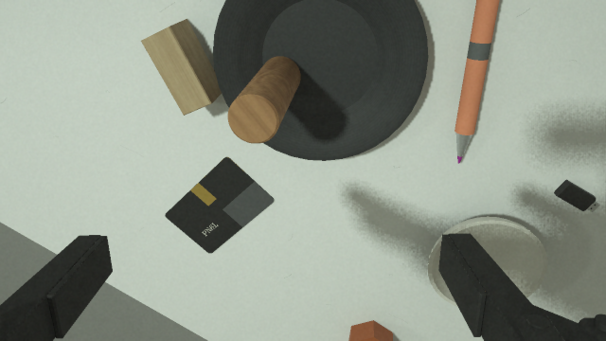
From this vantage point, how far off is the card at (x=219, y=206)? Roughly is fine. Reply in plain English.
38 cm.

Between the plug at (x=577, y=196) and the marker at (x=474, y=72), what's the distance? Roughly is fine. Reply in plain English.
They're about 13 cm apart.

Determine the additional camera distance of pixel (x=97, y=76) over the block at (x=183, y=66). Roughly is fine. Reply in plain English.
Depth difference is 5 cm.

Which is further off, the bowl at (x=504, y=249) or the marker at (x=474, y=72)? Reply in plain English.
The bowl, I'd say.

